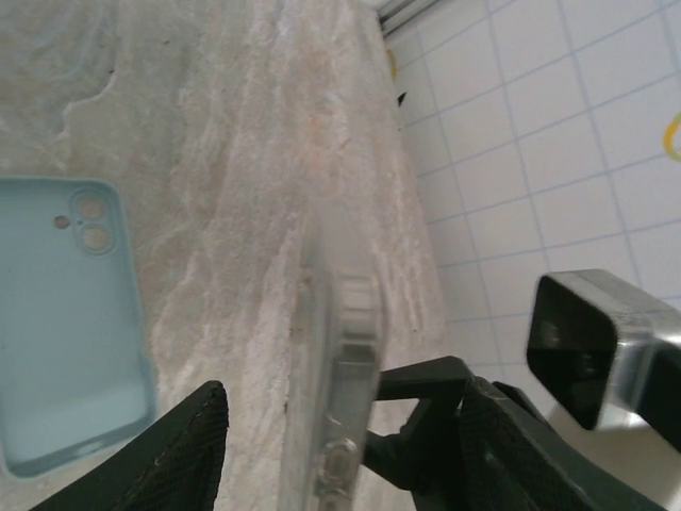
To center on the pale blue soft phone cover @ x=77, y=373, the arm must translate left.
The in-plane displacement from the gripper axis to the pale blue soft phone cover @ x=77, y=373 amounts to 6 in left and 3 in down.
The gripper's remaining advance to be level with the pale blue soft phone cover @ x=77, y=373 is 4 in.
